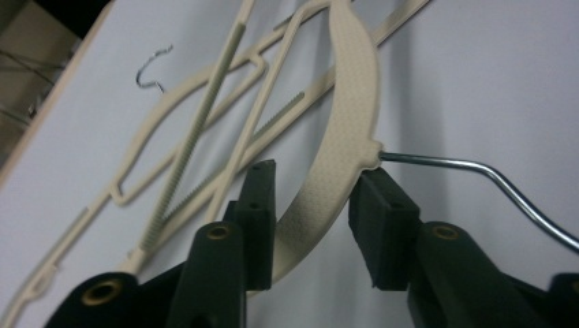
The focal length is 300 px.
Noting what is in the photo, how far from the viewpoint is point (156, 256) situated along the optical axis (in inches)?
7.33

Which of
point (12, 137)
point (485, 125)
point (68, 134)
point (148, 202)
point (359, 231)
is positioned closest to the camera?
point (359, 231)

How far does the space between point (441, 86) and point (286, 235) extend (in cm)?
12.0

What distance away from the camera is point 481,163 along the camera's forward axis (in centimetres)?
13.1

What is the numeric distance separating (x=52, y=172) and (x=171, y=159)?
165mm

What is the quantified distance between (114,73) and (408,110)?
33.0 centimetres

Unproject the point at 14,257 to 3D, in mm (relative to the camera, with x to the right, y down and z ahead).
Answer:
(-238, 80, 254)

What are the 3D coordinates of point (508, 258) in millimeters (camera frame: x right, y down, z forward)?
(83, 36, 112)

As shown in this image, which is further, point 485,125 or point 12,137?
point 12,137

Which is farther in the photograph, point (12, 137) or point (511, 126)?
point (12, 137)

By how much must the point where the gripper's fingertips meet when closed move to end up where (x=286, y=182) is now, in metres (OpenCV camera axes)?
(-0.012, 0.003, 0.056)

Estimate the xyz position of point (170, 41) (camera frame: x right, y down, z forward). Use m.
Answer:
(-0.128, -0.130, 0.314)

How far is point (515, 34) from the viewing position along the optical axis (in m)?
0.152

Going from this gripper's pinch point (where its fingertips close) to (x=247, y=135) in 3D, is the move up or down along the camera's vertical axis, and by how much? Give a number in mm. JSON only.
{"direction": "up", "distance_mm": 26}

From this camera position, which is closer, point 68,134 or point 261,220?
point 261,220

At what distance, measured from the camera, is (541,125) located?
0.128 m

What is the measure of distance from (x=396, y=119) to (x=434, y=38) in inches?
2.28

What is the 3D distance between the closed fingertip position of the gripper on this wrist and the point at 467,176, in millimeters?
71

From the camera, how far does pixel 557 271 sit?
0.104 meters

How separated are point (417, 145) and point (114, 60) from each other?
36.3cm

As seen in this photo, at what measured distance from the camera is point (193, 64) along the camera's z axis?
0.890 feet

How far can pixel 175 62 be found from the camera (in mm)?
288

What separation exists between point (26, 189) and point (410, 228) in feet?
1.237

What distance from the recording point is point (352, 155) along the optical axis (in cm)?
9.3

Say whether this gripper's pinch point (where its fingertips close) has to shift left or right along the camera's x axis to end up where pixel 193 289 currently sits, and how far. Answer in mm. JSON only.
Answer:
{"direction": "left", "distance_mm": 27}

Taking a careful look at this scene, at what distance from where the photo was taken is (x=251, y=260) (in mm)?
78

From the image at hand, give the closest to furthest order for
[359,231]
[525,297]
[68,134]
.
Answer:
[525,297], [359,231], [68,134]
